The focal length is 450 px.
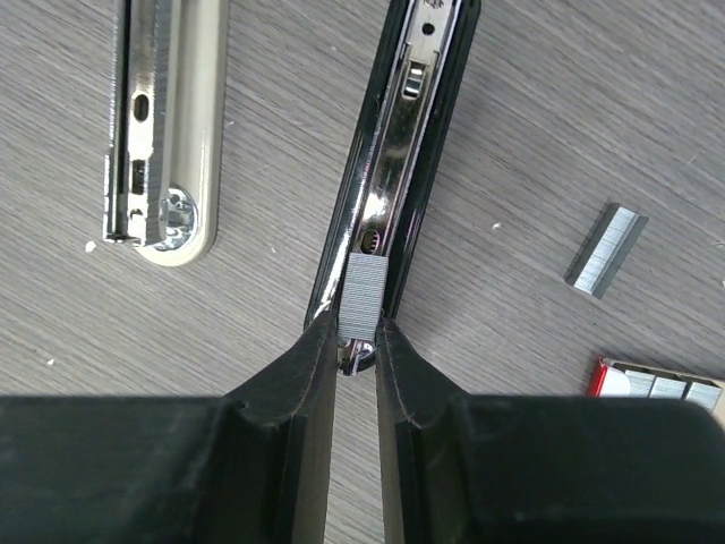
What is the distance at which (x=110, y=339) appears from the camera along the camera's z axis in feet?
0.663

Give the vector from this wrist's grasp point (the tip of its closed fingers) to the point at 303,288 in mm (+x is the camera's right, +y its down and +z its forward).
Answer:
(-23, -11, 39)

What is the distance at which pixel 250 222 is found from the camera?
18.4 centimetres

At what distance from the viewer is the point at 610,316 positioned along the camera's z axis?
18.1 cm

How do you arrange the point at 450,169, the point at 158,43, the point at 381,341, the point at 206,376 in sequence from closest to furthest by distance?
the point at 381,341 → the point at 158,43 → the point at 450,169 → the point at 206,376

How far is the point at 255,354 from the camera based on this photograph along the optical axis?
0.198m

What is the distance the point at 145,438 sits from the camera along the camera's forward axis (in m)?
0.032

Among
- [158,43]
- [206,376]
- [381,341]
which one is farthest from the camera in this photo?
[206,376]

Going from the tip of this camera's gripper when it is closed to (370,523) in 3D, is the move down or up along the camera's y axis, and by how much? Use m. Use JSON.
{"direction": "down", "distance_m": 0.103}

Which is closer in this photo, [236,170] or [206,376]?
[236,170]

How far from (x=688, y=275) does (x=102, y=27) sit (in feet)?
0.824

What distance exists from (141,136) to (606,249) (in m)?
0.177

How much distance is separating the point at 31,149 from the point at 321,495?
0.189m

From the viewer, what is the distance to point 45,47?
17.5 cm

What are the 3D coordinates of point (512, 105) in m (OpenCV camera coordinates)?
(0.056, -0.062, 0.166)

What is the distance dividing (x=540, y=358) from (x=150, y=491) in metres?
0.183

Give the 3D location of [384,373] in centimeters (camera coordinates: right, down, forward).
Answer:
(0.4, 2.2, 9.4)

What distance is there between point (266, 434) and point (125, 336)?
187 millimetres

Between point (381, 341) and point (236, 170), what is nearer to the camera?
point (381, 341)

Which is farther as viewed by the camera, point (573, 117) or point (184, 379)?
point (184, 379)

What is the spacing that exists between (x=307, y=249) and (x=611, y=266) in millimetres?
121

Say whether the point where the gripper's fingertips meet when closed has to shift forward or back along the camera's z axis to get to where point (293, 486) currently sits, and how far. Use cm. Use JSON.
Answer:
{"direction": "back", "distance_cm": 9.2}

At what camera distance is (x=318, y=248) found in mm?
185

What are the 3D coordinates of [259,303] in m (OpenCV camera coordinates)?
(-0.045, 0.014, 0.192)

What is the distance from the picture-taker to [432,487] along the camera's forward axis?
0.161 feet

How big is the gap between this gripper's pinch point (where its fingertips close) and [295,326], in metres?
0.052

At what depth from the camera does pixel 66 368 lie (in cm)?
20.7
